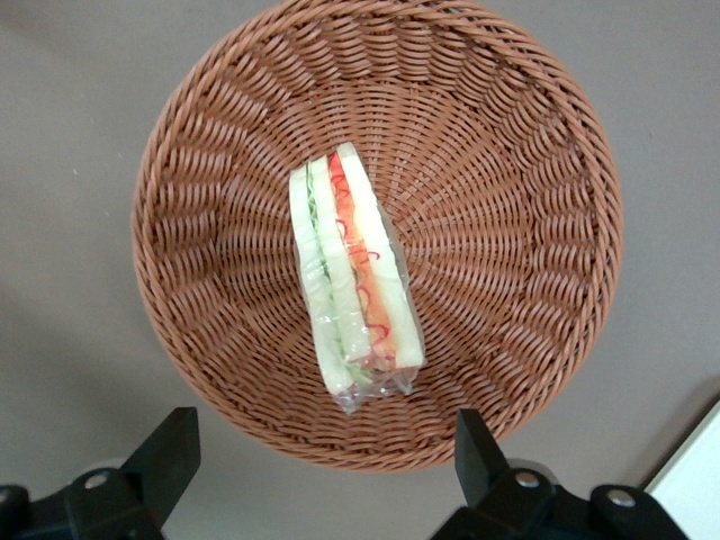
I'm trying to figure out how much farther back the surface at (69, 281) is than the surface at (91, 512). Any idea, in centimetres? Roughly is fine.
Around 23 centimetres.
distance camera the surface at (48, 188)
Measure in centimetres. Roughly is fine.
Around 31 centimetres.
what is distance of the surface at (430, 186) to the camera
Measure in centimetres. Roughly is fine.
Around 29 centimetres.
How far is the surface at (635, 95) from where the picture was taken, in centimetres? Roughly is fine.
Around 29 centimetres.
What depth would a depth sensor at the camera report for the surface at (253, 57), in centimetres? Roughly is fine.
Around 25 centimetres.
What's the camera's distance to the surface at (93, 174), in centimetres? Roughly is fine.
Around 31 centimetres.
